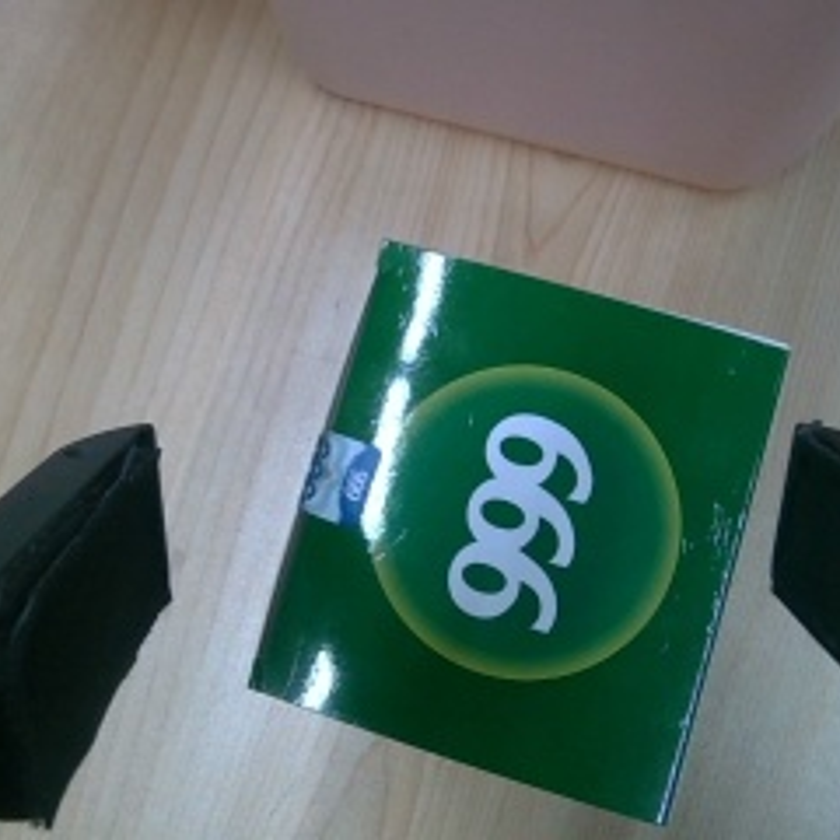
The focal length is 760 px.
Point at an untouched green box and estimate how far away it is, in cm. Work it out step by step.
Position in the image: (498, 603)
Endpoints: (456, 757), (583, 291)
Size in the image = sqrt((583 - 456)**2 + (757 - 291)**2) = 483 px
True size ~ 8.3 cm
Depth = focal length * true size / size in the image = 760 * 8.3 / 483 = 13.1 cm
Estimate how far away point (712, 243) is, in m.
0.208
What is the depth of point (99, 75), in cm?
23.1
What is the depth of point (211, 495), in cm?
21.4
